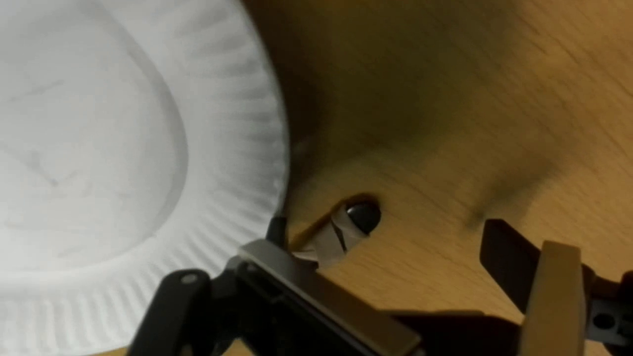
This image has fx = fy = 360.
Tell me which of the spot at column 377, row 327 and the spot at column 463, row 41 sits nearer to the lens. Answer in JSON.
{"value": "spot at column 377, row 327"}
What's the camera's distance to the white paper plate at column 223, row 129, in cm? A rough figure will do. Answer in JSON.
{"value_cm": 14}
Which of the spot at column 300, row 130 and the spot at column 563, row 299 is the camera farther from? Answer in JSON.
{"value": "spot at column 300, row 130"}
Does the spot at column 234, row 106 appear deeper in the image than the spot at column 485, row 251? Answer in JSON.
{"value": false}
I need the actual distance from the spot at column 463, row 41 to the white paper plate at column 223, row 129, not the on-screen one. Report lengths in cm. A rough figure will do. Answer in JSON.
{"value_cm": 10}
Determine the distance from the spot at column 298, row 117 to the spot at column 377, row 327. Report lengths in cm. A rough figure will do. Answer in JSON.
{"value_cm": 9}
